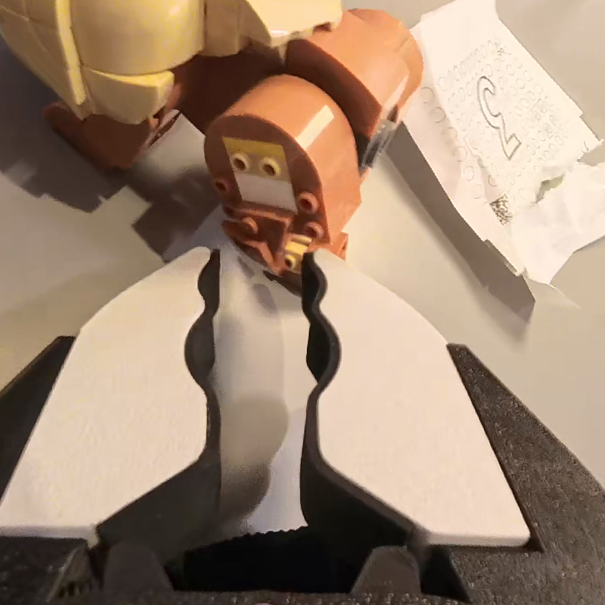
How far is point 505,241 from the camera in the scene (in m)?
0.215

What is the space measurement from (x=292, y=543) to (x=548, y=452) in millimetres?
91

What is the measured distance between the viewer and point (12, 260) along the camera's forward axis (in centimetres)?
12.9

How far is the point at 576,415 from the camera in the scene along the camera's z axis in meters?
0.231

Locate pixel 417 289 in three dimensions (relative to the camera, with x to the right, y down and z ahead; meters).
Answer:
(0.045, -0.005, 0.203)

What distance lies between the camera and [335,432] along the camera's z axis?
0.078m

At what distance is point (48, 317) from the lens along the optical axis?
0.427 feet

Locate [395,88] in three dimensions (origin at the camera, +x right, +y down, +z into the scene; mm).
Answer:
(20, -48, 112)

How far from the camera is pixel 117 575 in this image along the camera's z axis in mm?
57

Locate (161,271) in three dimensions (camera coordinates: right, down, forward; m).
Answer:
(-0.032, -0.007, 0.112)

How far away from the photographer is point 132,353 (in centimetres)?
8.9

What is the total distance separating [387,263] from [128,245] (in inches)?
3.95

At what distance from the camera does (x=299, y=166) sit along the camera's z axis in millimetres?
104

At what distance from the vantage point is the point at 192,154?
0.167 metres

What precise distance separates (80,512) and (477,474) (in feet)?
0.179
